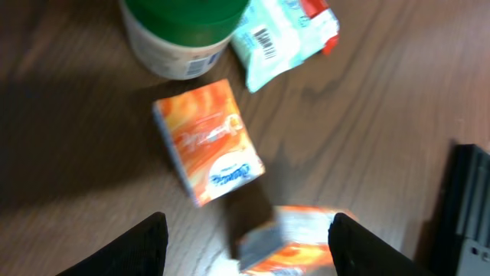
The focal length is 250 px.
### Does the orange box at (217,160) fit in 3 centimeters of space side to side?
no

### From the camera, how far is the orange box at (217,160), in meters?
It's about 0.162 meters away.

